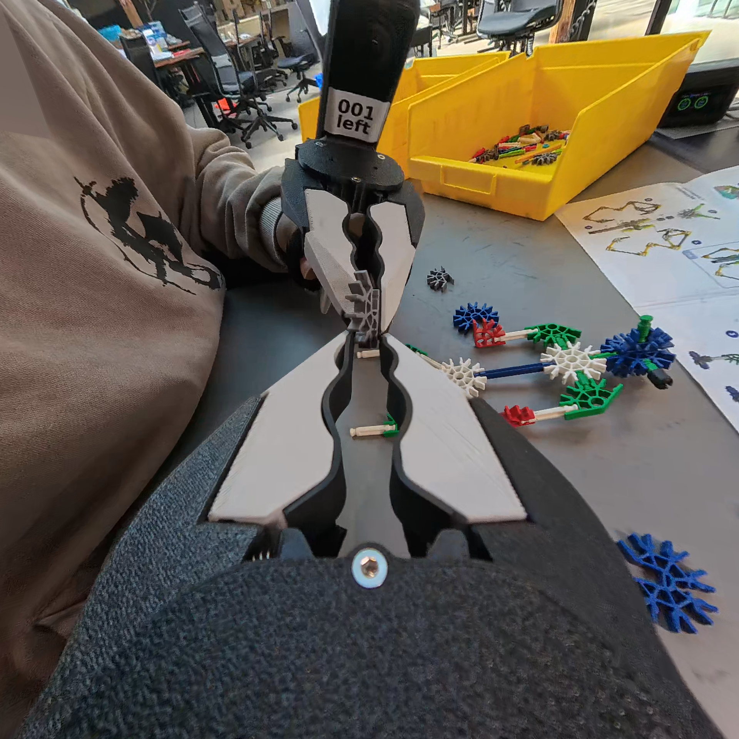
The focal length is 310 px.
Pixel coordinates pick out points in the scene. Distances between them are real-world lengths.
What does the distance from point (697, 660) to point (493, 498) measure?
0.16m

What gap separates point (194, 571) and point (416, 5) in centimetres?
24.2

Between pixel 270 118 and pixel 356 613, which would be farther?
pixel 270 118

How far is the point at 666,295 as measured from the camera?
25.5 cm

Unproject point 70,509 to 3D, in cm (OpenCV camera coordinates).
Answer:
(-17.8, 8.3, 18.4)

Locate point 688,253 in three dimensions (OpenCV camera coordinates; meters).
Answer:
(0.287, -0.104, 0.278)

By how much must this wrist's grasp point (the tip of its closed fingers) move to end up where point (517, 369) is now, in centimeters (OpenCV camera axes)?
(10.5, 1.4, 6.7)

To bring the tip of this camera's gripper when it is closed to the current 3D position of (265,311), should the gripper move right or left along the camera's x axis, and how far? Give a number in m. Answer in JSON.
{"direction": "left", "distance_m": 0.116}

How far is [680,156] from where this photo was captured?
15.41 inches

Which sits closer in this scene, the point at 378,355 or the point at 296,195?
the point at 296,195

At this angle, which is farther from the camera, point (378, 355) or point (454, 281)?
point (454, 281)

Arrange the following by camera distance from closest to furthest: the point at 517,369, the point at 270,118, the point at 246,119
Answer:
the point at 517,369 < the point at 270,118 < the point at 246,119

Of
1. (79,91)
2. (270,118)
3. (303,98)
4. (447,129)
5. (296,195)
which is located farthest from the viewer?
(303,98)

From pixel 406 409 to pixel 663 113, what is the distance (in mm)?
639

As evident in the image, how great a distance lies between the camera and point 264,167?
9.857 feet

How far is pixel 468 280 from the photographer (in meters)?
0.31

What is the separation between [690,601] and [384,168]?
0.935ft

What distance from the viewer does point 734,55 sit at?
2.58 m

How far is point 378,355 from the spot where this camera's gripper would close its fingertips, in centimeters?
11.6

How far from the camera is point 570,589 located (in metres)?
0.05

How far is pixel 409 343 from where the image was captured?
0.27 m

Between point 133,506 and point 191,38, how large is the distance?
5.75m

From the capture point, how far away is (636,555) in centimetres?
15.0

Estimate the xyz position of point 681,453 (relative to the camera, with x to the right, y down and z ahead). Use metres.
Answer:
(0.181, 0.048, 0.179)

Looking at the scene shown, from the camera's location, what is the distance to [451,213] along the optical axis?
0.41 metres

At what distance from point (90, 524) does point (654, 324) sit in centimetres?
42.1

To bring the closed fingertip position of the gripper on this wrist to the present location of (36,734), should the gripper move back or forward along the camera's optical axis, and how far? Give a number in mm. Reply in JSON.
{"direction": "back", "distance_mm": 114}
